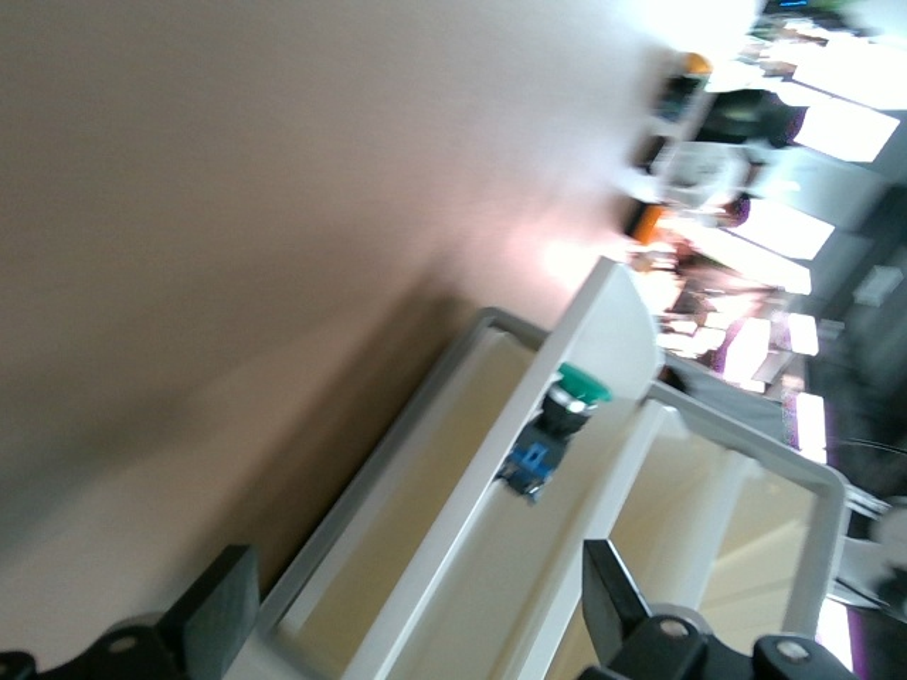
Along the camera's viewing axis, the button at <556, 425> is 0.326 meters out.
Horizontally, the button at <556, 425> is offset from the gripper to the right.
